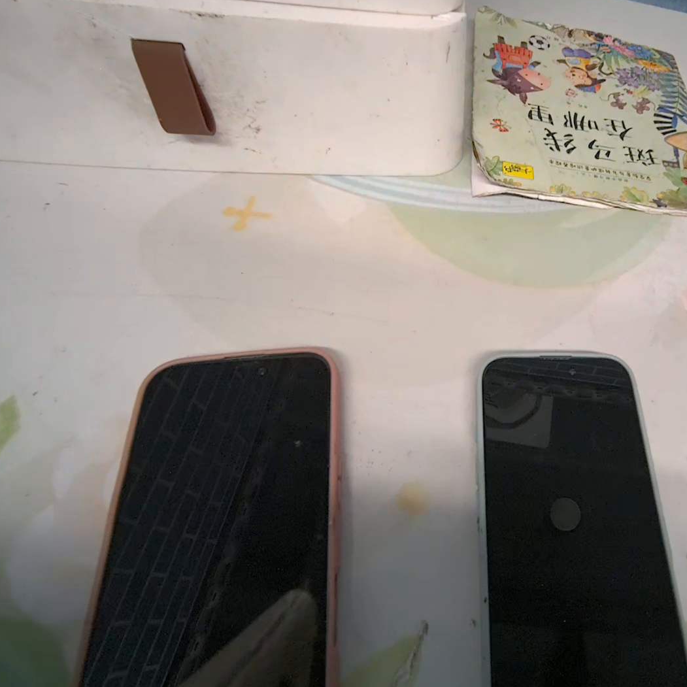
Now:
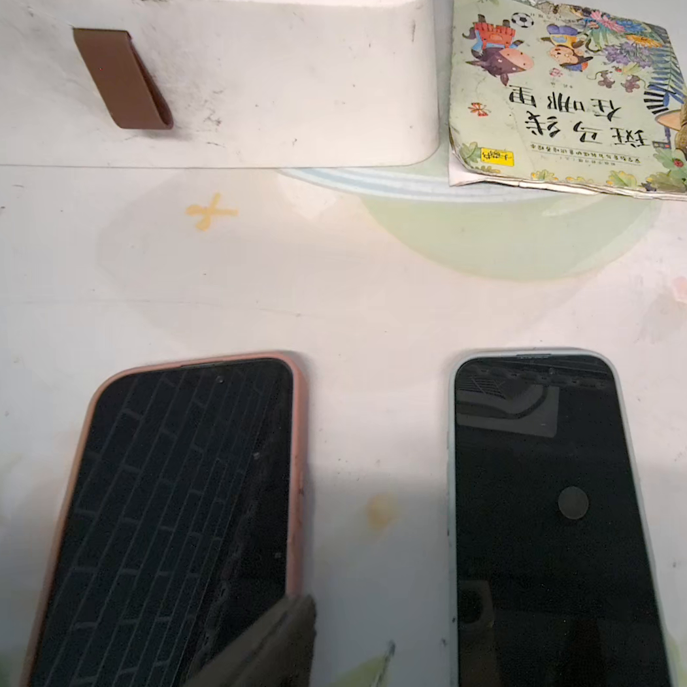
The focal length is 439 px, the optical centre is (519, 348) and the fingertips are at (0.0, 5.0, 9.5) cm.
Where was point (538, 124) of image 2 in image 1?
[556, 141]
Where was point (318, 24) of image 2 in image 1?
[360, 43]
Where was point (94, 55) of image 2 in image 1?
[149, 65]
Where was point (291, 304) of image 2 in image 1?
[324, 304]
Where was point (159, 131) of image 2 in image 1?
[202, 137]
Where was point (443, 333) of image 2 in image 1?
[468, 335]
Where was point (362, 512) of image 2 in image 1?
[395, 499]
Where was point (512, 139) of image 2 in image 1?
[531, 154]
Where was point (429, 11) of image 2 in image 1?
[463, 34]
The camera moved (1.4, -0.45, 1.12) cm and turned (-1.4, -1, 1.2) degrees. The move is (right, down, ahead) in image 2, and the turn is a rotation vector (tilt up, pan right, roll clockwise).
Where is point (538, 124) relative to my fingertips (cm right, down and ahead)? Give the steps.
Same point in image 1: (556, 141)
Lens distortion: small
With the camera's turn undone = (556, 141) rotated by (1.4, 1, -1.2) degrees = (560, 127)
Shift in x = 560 - 538 = 22 px
Pixels from centre = 560 - 519 = 41 px
Depth = (focal length * move right - pixels from centre * move ahead) / shift = (439 * 1.4 - 41 * 1.12) / 22 = (614.6 - 45.92) / 22 = 568.68 / 22 = 25.8 cm
Right of the camera: about 1.1 cm
Down from the camera: about -12.4 cm
From the fingertips = (right, down, depth) - fingertips = (1.1, -12.4, 25.8) - (0.0, 5.0, 9.5) = (1.1, -17.4, 16.3) cm
If I closed now, would that point be between the fingertips? no
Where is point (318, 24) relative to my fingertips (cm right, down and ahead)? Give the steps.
Same point in image 1: (360, 43)
Lens distortion: small
With the camera's turn undone = (360, 43) rotated by (1.4, 1, -1.2) degrees = (359, 32)
Shift in x = 359 - 318 = 41 px
Pixels from centre = 359 - 519 = -160 px
Depth = (focal length * move right - pixels from centre * move ahead) / shift = (439 * 1.4 - (-160) * 1.12) / 41 = (614.6 - (-179.2)) / 41 = 793.8 / 41 = 19.4 cm
Right of the camera: about -8.9 cm
Down from the camera: about -13.4 cm
From the fingertips = (right, down, depth) - fingertips = (-8.9, -13.4, 19.4) - (0.0, 5.0, 9.5) = (-8.9, -18.4, 9.9) cm
If I closed now, would that point be between the fingertips? no
